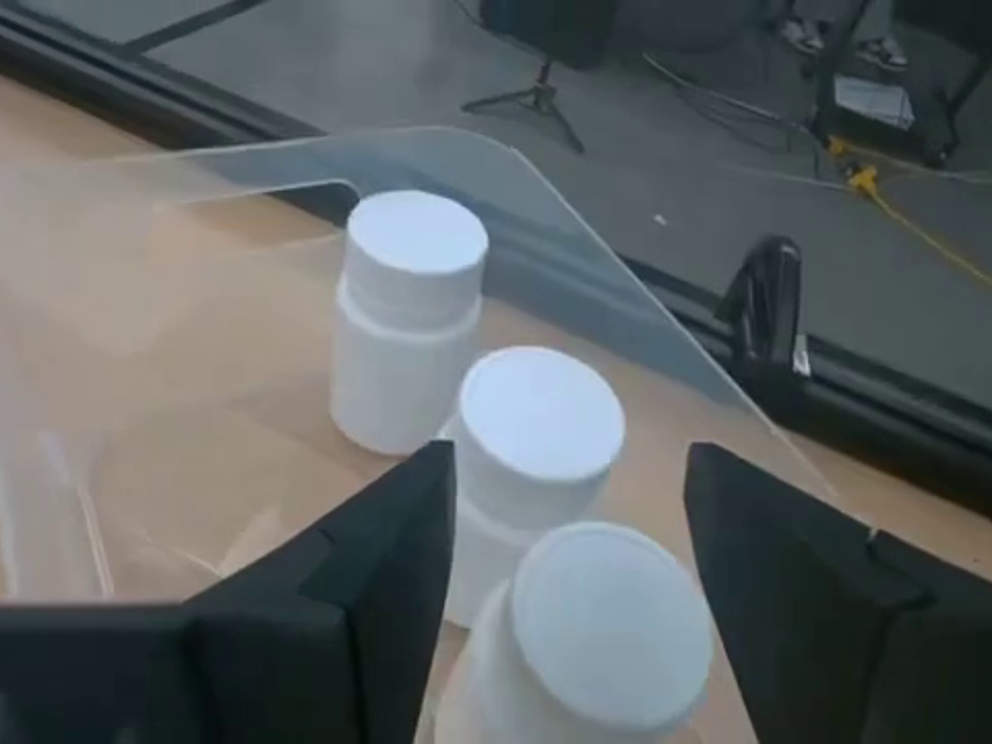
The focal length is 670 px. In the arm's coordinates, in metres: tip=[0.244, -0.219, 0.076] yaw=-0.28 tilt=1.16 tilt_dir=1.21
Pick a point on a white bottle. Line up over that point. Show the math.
White bottle: at (416, 238)
Spot straight below the gripper: (484, 690)
Offset right in the image ≈ -0.033 m
Offset up in the image ≈ 0.074 m
Image right, in the arm's axes = (cos(yaw), sin(yaw)) = (cos(-0.28), sin(-0.28)) = (0.961, -0.276)
Image up, in the arm's axes = (-sin(yaw), cos(yaw)) = (0.276, 0.961)
Move = offset right × image right + offset up × image up = -0.033 × (0.961, -0.276) + 0.074 × (0.276, 0.961) = (-0.011, 0.080) m
Goal = tip + move = (0.244, -0.219) + (-0.011, 0.080) = (0.233, -0.139) m
Length of the move = √((-0.011)² + 0.080²) = 0.081 m
Already lined up (within 0.02 m)? 0.081 ≥ 0.02, so no
